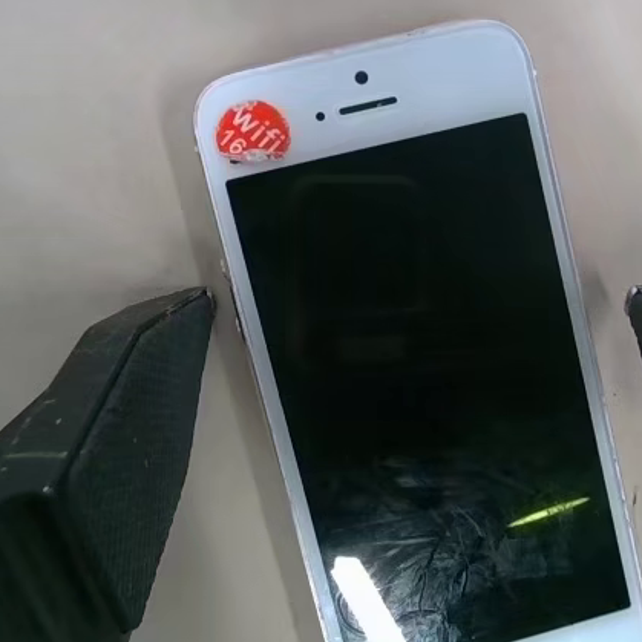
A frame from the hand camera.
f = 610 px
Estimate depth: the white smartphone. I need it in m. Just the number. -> 0.099
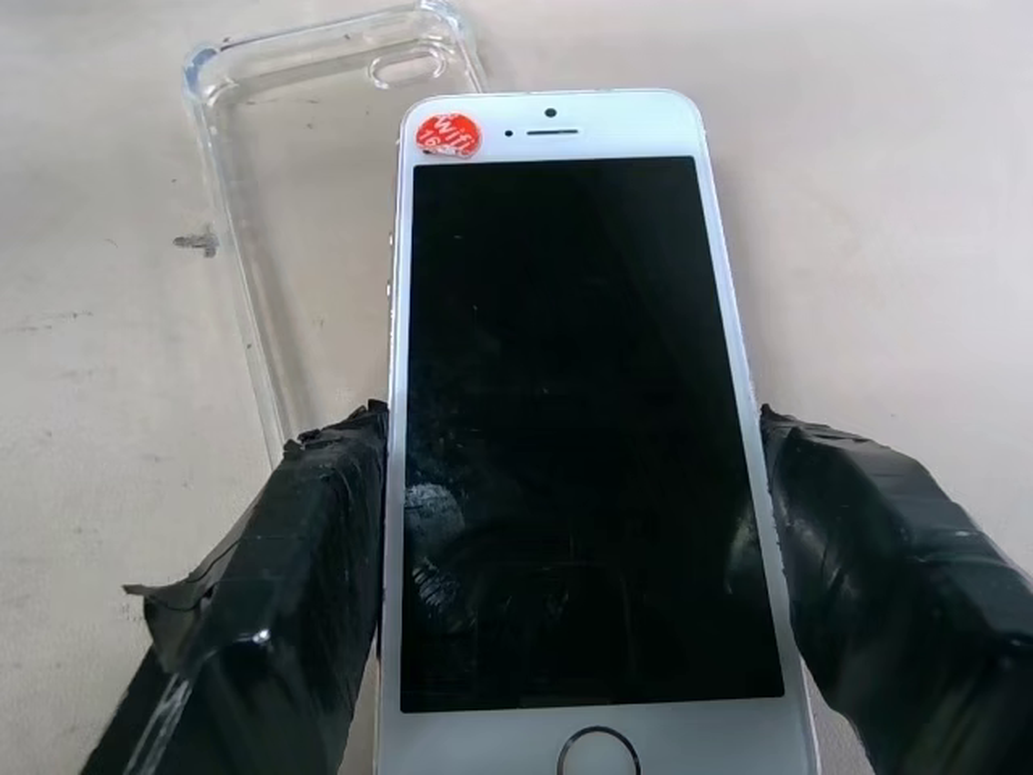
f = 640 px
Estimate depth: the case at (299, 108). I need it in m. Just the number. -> 0.135
